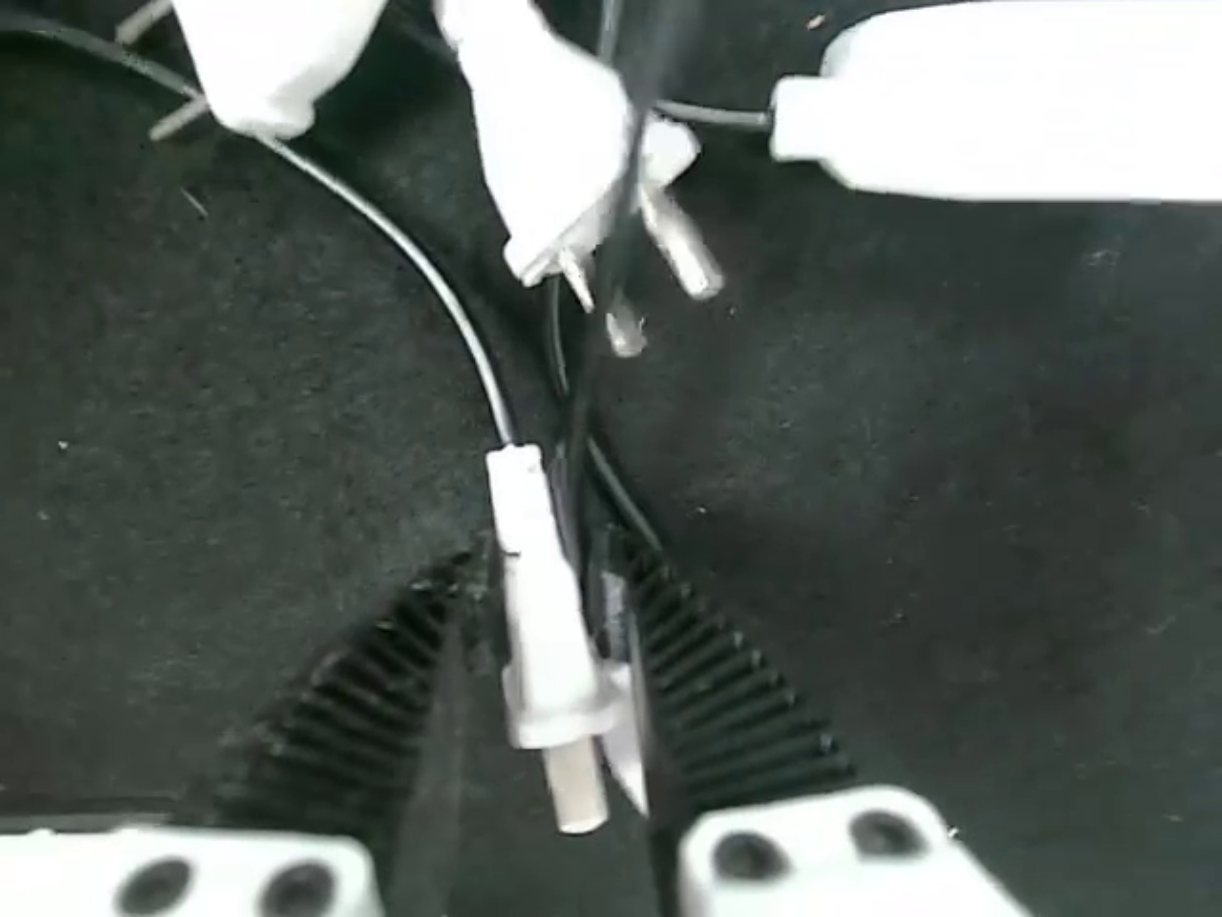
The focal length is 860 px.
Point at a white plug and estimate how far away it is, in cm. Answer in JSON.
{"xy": [562, 705], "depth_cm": 11.8}
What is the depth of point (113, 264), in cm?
12.5
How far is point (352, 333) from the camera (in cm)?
13.1
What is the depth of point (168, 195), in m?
0.122
